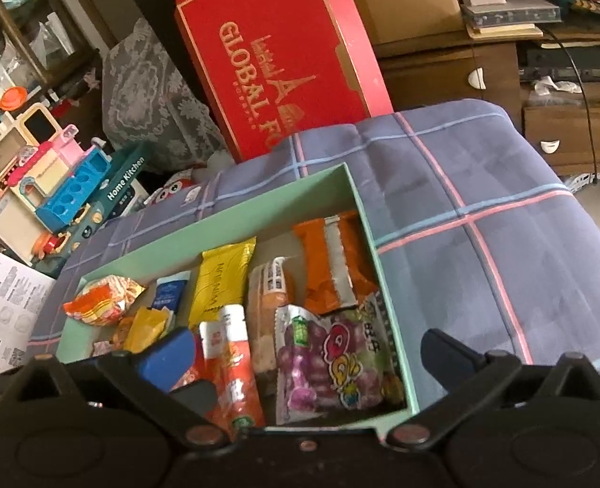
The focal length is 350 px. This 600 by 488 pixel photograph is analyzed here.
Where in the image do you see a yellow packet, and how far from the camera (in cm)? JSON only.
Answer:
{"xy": [222, 284], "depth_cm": 34.3}

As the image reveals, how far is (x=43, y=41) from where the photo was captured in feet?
3.13

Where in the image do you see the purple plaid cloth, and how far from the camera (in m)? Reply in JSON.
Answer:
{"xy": [507, 227], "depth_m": 0.277}

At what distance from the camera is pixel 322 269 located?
0.30 m

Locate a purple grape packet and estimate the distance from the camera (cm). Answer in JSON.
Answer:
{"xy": [331, 360], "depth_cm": 24.7}

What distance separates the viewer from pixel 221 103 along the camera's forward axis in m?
0.66

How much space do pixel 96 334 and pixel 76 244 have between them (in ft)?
1.75

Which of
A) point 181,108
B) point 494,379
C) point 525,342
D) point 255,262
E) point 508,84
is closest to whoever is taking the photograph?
point 494,379

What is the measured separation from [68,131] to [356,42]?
91.1cm

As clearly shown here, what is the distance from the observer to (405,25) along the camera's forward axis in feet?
1.94

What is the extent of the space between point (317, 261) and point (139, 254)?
23.0cm

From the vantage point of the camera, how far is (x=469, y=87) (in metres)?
0.62

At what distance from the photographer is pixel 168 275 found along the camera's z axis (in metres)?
0.41

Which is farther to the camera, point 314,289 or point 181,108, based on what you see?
point 181,108

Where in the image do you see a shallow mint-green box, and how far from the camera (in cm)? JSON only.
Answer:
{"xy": [218, 225], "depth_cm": 37.8}

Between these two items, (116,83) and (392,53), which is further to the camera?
(116,83)

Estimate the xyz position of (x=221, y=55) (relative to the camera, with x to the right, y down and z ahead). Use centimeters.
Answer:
(-15.5, -36.8, 60.6)

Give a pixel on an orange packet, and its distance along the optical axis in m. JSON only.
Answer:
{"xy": [331, 265], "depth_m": 0.302}

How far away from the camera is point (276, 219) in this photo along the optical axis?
375 mm

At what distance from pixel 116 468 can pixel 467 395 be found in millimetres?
69

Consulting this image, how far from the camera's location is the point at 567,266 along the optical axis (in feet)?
0.76

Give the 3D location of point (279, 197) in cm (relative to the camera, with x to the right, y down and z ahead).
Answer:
(-2.1, -4.8, 35.9)

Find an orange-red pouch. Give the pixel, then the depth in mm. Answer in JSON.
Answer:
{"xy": [237, 369], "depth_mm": 258}
